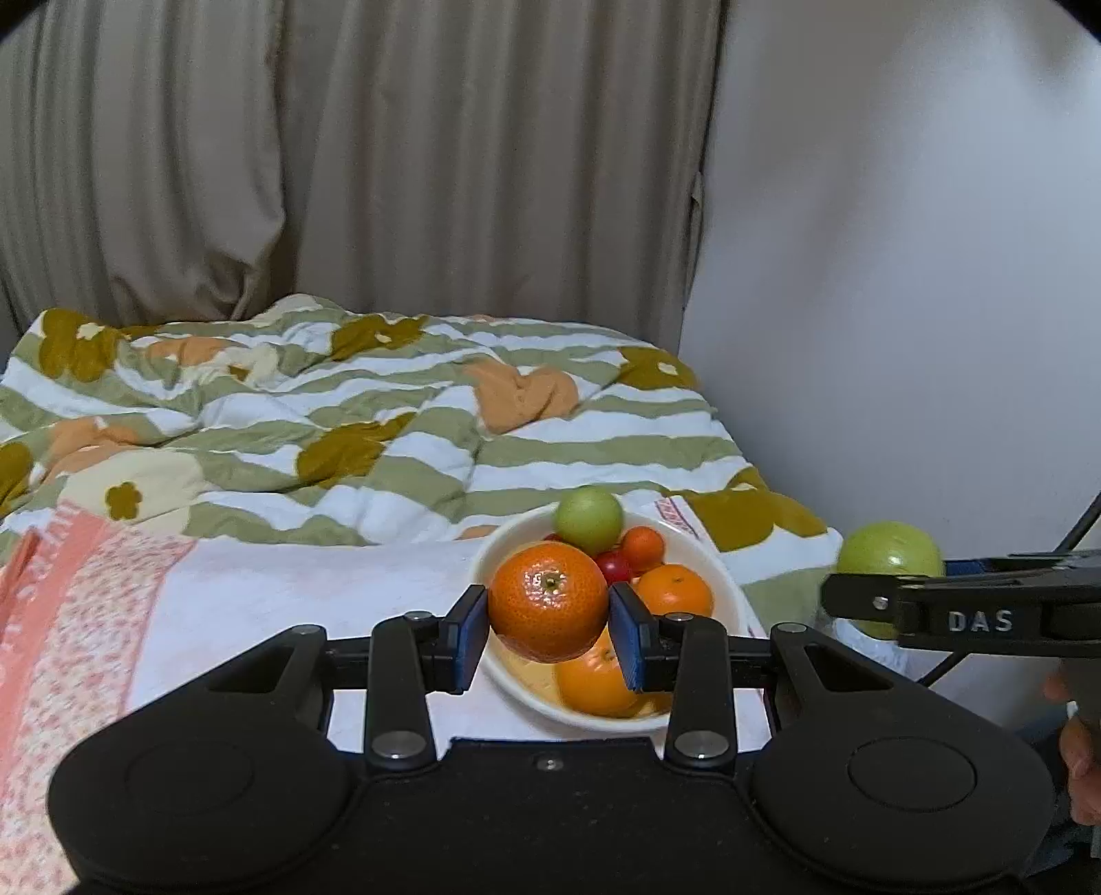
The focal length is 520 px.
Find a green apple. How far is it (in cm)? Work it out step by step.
Location: (590, 514)
Edge pixels: (560, 502), (619, 534)
Span in the image = sqrt((619 - 560)^2 + (534 - 502)^2) = 67 px
True span ≈ 5.0 cm
Distance from the camera = focal length * true span / span in the image = 520 * 5.0 / 67 = 38.8 cm
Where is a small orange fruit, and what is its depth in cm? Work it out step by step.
Location: (548, 595)
Edge pixels: (488, 602), (607, 602)
Span in the image = 607 - 488 = 119 px
True span ≈ 3.3 cm
Distance from the camera = focal length * true span / span in the image = 520 * 3.3 / 119 = 14.4 cm
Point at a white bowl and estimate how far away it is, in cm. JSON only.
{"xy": [533, 527], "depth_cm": 39.9}
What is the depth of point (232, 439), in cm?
74.4
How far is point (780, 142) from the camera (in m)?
0.852
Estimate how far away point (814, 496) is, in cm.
92.0
